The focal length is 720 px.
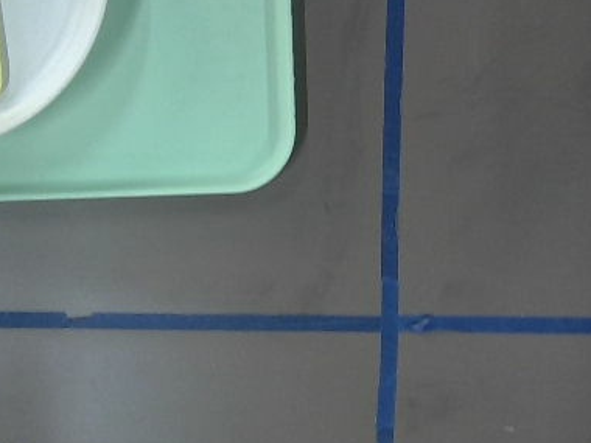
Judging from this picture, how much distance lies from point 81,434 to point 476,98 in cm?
30.4

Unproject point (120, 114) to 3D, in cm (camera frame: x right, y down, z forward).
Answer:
(-10.0, -6.1, 40.9)

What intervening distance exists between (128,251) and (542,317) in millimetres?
245

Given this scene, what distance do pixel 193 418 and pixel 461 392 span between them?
0.525 feet

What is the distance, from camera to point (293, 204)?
418 mm

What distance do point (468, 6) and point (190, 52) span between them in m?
0.157

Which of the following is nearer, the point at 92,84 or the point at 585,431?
the point at 92,84

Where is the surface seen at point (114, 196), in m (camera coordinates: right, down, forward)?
(-0.101, -0.014, 0.400)

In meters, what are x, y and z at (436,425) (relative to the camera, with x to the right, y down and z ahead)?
(0.084, 0.122, 0.432)

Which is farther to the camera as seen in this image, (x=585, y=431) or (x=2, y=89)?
(x=585, y=431)

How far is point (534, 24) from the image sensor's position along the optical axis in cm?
41.2

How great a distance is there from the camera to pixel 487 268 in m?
0.424

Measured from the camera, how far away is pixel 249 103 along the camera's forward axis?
410mm

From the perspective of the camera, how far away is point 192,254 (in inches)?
16.49

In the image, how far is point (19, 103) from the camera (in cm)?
40.3

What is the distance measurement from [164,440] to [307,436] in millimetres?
86

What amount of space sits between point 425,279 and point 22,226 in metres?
0.237

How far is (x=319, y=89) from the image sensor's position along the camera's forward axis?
41.2cm

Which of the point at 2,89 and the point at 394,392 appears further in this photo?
the point at 394,392

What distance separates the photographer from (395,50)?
0.411 metres

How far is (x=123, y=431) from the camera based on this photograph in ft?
1.402
